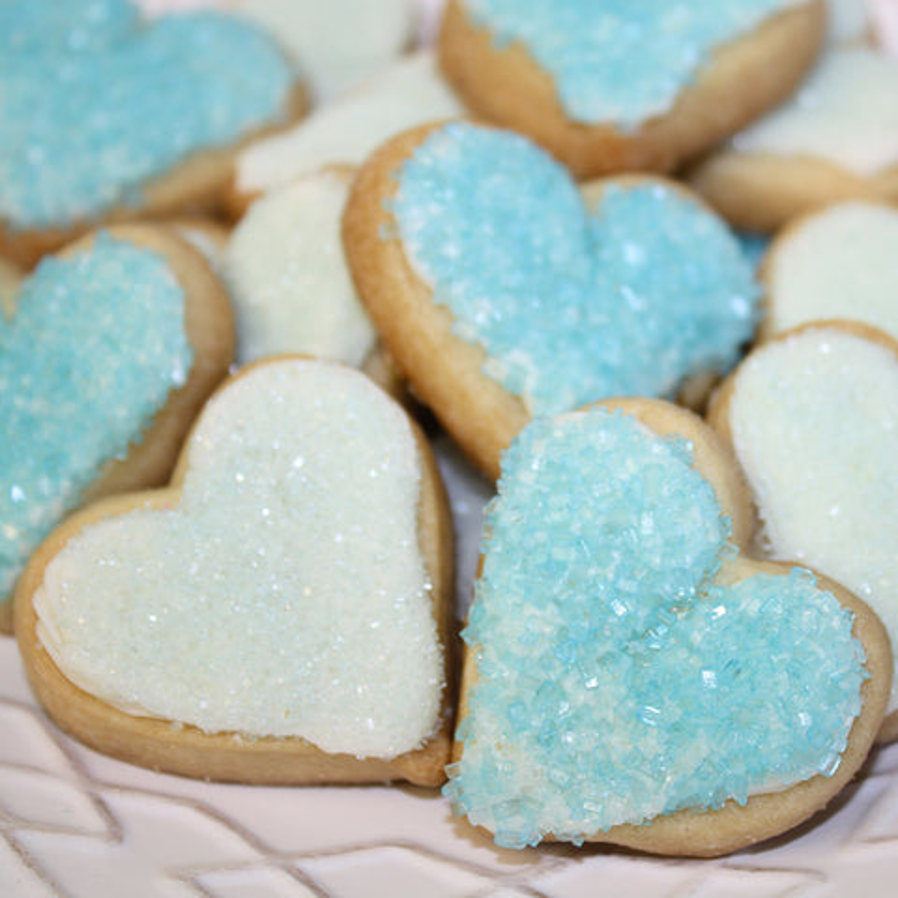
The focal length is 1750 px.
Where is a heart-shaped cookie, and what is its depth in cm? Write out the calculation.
Pixel: (650, 651)
Endpoints: (534, 423), (751, 842)
Size in the image = sqrt((751 - 534)^2 + (842 - 423)^2) = 472 px
Physical size: about 5.4 cm
Distance from the camera = focal length * physical size / size in the image = 1750 * 5.4 / 472 = 20.0 cm
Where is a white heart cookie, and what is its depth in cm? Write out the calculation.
Pixel: (257, 595)
Endpoints: (77, 734), (429, 461)
Size in the image = sqrt((429 - 77)^2 + (734 - 461)^2) = 445 px
Physical size: about 5.4 cm
Distance from the camera = focal length * physical size / size in the image = 1750 * 5.4 / 445 = 21.2 cm
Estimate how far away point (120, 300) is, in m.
0.231
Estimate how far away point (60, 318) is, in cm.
23.2
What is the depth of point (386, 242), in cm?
23.3
